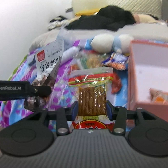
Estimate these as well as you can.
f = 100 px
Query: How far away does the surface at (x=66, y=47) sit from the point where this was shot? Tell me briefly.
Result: Looks like 51.7 cm.
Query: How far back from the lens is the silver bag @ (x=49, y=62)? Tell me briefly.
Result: Close to 22.2 cm.
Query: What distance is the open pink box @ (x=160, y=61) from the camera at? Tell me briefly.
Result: About 32.9 cm.
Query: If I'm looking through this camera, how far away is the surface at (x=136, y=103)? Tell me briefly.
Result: It's about 14.6 cm away.
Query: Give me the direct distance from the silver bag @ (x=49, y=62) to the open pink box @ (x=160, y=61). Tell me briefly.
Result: Roughly 45.2 cm.
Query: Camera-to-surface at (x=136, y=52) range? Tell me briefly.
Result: Estimated at 35.7 cm.
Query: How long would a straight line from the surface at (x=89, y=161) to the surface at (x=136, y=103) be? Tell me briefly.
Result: It's about 14.2 cm.
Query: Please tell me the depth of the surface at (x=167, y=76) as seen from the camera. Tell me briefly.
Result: I'd say 29.6 cm.
